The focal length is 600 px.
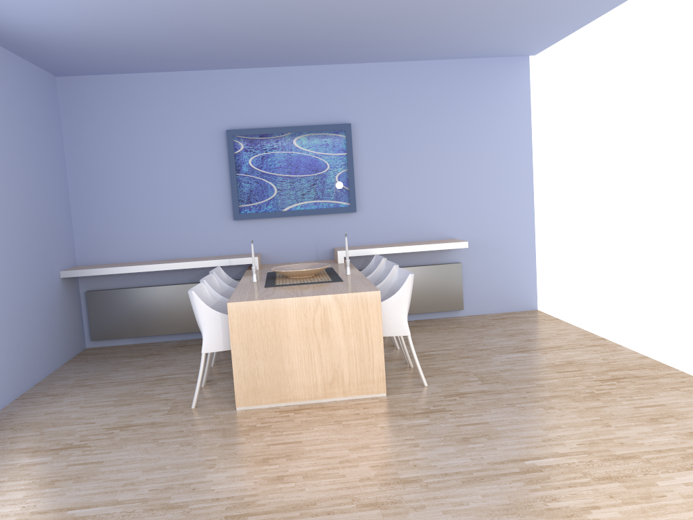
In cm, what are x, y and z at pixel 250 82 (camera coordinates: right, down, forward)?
(-96, -178, 602)

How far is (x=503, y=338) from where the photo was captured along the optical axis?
5400mm

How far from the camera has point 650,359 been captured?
4481mm

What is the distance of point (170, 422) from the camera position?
12.5 feet

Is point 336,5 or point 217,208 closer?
point 336,5

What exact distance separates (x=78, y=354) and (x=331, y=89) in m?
3.62

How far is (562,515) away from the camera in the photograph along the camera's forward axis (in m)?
2.44

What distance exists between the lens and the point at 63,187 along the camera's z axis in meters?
5.83

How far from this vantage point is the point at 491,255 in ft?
21.1

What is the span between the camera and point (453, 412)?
144 inches

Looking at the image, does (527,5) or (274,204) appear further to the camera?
(274,204)

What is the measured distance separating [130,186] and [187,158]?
629 mm

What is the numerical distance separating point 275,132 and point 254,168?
16.3 inches

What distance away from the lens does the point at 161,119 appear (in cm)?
597

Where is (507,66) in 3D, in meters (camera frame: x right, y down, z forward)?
(1.68, -2.02, 6.26)

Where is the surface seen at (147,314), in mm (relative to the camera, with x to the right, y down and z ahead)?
(-2013, 550, 6061)

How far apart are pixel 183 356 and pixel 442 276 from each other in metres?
2.73

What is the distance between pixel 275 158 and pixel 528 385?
3348 millimetres

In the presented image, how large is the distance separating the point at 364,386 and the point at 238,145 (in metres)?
3.05

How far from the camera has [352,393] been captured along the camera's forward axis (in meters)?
4.02

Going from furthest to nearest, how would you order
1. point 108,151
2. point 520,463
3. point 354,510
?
point 108,151, point 520,463, point 354,510

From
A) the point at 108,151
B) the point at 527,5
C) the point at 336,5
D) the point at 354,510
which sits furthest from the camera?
the point at 108,151

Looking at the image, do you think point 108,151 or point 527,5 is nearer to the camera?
point 527,5
